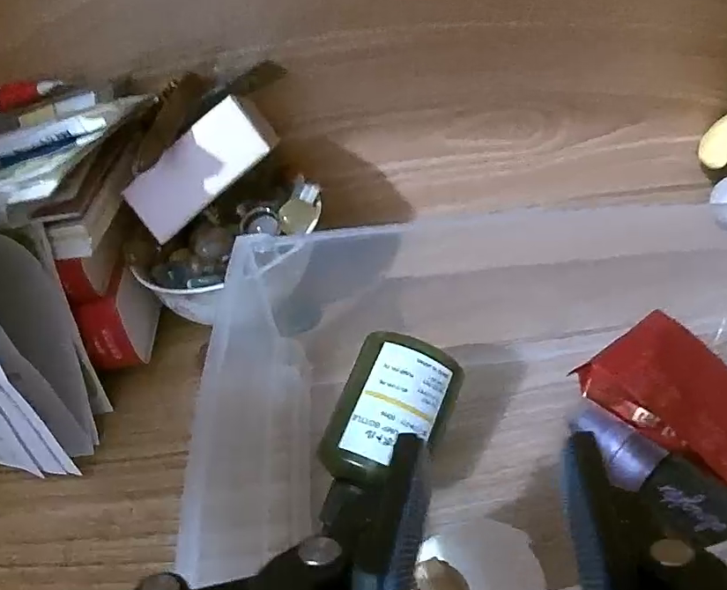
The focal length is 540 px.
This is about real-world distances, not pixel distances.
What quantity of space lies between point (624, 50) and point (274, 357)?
0.917 ft

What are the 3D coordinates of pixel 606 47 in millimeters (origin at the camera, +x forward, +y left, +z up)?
(292, -145, 160)

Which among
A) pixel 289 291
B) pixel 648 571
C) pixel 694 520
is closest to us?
pixel 648 571

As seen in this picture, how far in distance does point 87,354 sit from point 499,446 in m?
0.209

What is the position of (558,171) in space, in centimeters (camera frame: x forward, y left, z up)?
(34.6, -13.0, 8.6)

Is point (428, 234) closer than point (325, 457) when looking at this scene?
No

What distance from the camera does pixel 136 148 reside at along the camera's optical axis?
0.264m

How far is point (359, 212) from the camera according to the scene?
348 mm

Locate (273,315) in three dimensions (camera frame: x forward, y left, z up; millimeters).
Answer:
(240, 41, -9)

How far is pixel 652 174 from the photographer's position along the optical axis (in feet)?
1.152

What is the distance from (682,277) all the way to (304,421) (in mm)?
200

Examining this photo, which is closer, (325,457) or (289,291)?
(325,457)

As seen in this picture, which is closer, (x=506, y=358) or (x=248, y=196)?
(x=506, y=358)

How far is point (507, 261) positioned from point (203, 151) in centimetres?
14.9

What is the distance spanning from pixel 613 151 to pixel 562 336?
0.164 m

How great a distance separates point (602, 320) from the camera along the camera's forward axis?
0.257m

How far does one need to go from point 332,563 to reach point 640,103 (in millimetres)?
352

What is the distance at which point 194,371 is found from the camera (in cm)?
27.9

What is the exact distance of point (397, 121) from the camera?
0.316m

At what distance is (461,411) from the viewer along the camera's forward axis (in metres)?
0.236

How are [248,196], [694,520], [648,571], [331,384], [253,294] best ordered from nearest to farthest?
[648,571]
[694,520]
[253,294]
[331,384]
[248,196]

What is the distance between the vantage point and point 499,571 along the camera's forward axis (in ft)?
0.454

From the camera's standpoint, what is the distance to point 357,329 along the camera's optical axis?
0.833 ft
